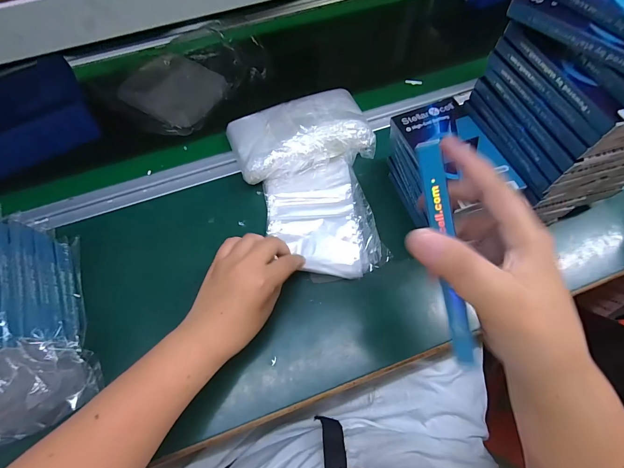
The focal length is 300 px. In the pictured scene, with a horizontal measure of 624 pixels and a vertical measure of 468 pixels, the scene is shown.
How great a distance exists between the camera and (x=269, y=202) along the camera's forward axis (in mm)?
386

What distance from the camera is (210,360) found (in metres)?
0.252

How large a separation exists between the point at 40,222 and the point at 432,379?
560 millimetres

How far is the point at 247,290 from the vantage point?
261 mm

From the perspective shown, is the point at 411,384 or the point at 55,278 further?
the point at 411,384

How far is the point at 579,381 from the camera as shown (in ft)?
0.541

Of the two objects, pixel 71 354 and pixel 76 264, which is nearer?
pixel 71 354

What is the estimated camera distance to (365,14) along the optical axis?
699 mm

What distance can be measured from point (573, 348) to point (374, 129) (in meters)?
0.340

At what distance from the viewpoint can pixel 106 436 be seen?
215 millimetres

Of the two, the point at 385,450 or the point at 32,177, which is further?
the point at 32,177

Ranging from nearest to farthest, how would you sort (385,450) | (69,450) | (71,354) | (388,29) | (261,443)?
(69,450)
(71,354)
(385,450)
(261,443)
(388,29)

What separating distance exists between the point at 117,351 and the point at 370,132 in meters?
0.396

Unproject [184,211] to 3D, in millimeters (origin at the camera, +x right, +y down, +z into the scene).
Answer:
(-166, -29, 391)

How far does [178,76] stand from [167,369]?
42.8 cm

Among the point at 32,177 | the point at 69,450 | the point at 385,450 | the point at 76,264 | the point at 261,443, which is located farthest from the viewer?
the point at 32,177

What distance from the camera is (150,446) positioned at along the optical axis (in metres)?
0.239

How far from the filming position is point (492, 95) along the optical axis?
301mm

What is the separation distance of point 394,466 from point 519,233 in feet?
0.899

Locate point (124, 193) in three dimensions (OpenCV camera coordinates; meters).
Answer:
(-0.261, -0.056, 0.418)

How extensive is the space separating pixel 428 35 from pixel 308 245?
0.680 m

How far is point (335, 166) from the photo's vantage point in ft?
1.359

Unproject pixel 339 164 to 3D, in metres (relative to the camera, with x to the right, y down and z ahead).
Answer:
(0.038, -0.096, 0.415)
